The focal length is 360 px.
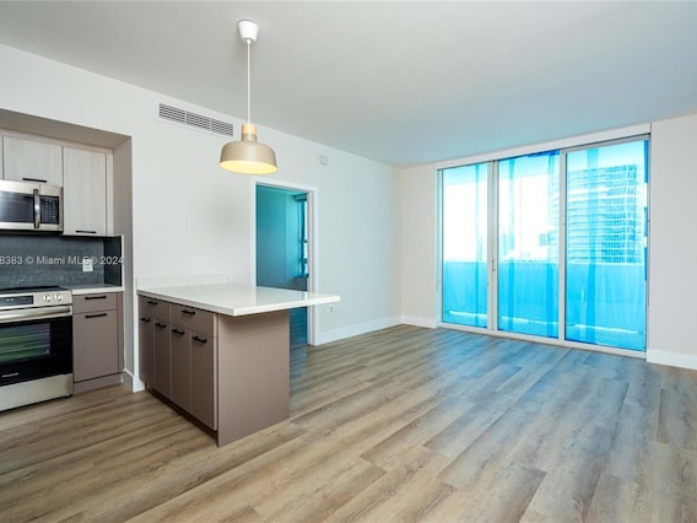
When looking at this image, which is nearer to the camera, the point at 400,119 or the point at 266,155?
the point at 266,155

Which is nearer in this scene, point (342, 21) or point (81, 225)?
point (342, 21)

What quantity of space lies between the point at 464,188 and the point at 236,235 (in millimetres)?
3627

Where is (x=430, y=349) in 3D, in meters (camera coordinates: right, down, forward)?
(1.06, 1.14, 4.66)

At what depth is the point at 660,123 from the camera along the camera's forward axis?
12.9 feet

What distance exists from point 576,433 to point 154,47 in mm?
4098

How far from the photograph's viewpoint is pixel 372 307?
228 inches

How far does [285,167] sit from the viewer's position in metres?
4.53

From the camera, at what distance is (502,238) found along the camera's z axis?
528 centimetres

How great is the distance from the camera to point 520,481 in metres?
2.00

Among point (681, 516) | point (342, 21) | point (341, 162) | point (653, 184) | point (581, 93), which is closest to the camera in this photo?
point (681, 516)

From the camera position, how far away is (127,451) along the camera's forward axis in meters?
2.35

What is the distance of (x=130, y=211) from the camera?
10.8 feet

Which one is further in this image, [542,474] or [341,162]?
[341,162]

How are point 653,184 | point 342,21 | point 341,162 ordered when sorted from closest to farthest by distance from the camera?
point 342,21, point 653,184, point 341,162

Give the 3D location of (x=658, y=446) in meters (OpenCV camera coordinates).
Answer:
(2.04, 1.21, 2.31)

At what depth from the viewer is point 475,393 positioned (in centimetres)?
321

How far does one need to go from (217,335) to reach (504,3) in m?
2.70

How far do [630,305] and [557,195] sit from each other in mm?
1608

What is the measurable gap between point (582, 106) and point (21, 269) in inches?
217

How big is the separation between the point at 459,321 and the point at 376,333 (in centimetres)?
139

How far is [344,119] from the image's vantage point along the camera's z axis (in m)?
4.03

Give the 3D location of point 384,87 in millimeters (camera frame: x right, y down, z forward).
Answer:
(329, -1562, 3243)
